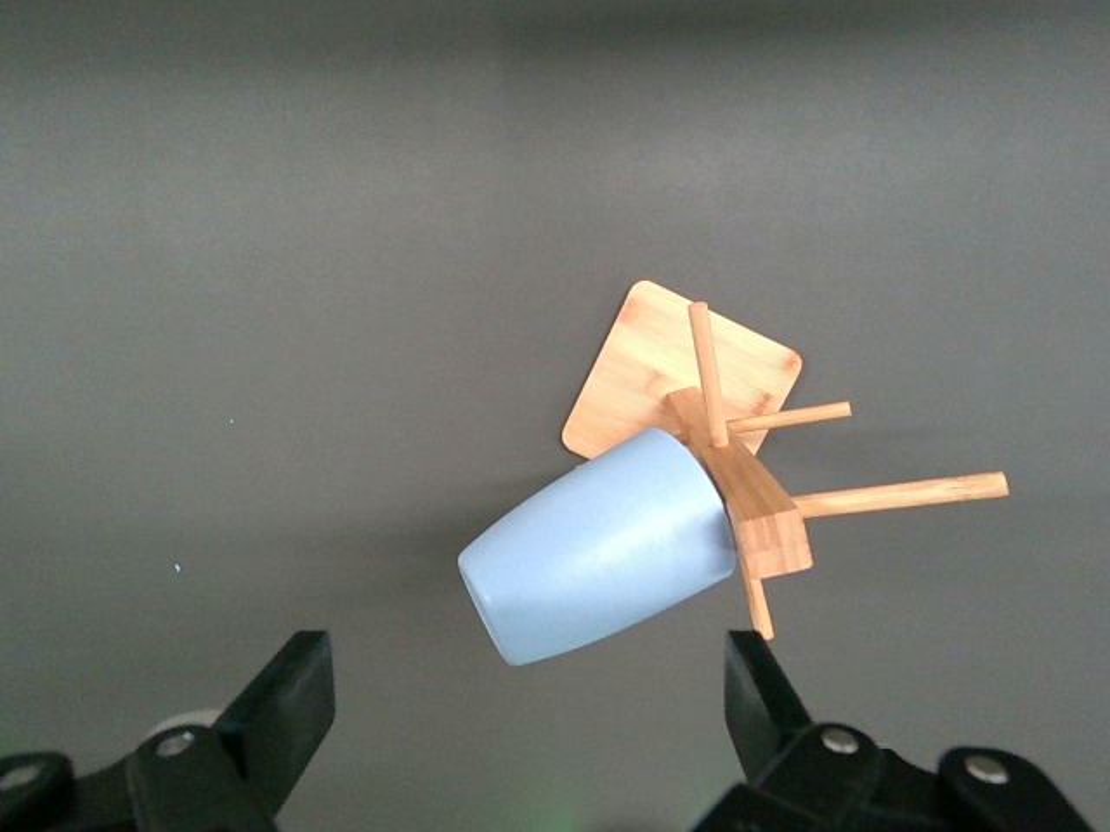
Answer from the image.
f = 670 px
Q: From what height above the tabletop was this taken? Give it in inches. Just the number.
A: 23.2
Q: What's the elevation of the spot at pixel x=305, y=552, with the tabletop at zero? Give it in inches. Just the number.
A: 0.0
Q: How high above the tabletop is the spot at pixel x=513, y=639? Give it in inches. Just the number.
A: 13.1
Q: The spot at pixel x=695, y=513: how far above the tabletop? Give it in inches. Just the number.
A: 12.5
